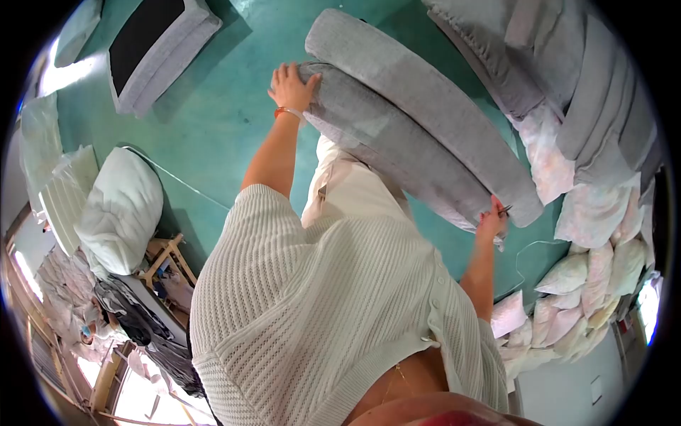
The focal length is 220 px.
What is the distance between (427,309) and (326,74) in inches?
19.77

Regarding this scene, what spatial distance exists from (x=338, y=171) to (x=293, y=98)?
0.203 m

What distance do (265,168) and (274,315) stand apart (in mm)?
256

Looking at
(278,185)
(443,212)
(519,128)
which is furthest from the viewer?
(519,128)

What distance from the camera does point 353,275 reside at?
19.6 cm

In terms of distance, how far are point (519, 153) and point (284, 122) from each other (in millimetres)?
1477

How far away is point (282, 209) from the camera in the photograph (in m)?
0.258

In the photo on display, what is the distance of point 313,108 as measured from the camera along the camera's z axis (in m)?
0.451

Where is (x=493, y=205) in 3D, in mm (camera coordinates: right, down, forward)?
(404, -44, 460)

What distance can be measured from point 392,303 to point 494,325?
2629 millimetres

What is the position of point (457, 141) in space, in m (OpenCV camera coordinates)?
(0.284, -0.192, 0.433)

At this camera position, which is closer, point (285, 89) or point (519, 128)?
point (285, 89)

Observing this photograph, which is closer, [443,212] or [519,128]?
[443,212]

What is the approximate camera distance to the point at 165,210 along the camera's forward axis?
1533 millimetres

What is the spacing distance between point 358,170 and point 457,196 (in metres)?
0.286

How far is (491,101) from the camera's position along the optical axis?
864 millimetres

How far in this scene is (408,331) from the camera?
176mm

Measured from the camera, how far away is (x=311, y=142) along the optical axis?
1179mm

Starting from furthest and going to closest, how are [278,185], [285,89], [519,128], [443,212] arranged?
[519,128]
[443,212]
[285,89]
[278,185]

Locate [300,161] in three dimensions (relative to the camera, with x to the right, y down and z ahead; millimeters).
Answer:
(-225, -370, 1270)

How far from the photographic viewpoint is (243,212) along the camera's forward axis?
22.7 centimetres

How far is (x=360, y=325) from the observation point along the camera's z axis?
14.7cm
